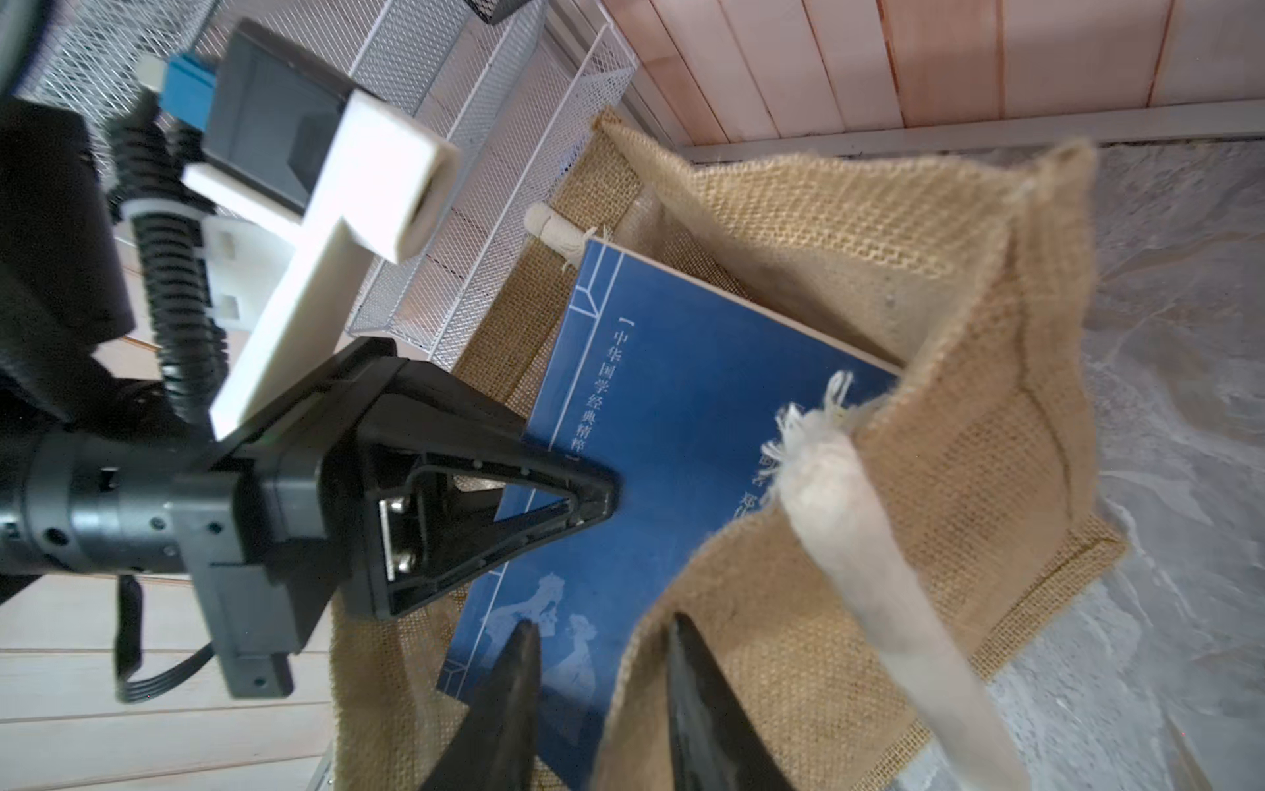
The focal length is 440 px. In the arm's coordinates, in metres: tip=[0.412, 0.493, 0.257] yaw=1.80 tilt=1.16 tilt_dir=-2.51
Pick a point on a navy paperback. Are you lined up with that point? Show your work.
Navy paperback: pixel (685, 411)
Where the gripper would land if lowered straight down: (892, 665)
Gap right in the image ≈ 0.009 m, ignoring height (the point only appears left of the landing spot because of the viewpoint)
Gap up in the image ≈ 0.060 m
Image right, in the arm's axes = (cos(yaw), sin(yaw)) = (cos(1.80), sin(1.80)) = (-0.227, 0.974)
Image up, in the arm's axes = (-sin(yaw), cos(yaw)) = (-0.974, -0.227)
Move = gap right · image right + gap up · image up = 0.009 · (-0.227, 0.974) + 0.060 · (-0.974, -0.227) = (-0.060, -0.005) m
Goal = tip + move = (0.412, 0.493) + (-0.060, -0.005) = (0.352, 0.488) m
Distance to move = √((-0.060)² + (-0.005)²) = 0.060 m
Lined up (within 0.02 m)? 0.060 ≥ 0.02, so no
